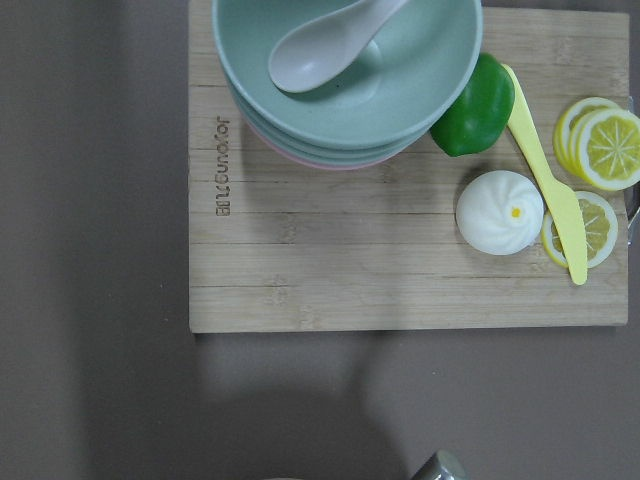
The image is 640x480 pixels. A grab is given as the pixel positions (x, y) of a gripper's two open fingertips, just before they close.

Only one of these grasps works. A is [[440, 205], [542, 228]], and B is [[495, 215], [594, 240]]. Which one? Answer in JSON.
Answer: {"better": "A", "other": "finger_hits_object"}

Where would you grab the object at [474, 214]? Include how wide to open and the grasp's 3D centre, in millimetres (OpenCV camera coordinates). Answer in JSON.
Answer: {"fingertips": [[488, 158], [496, 268]], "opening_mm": 80, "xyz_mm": [124, -18, 336]}

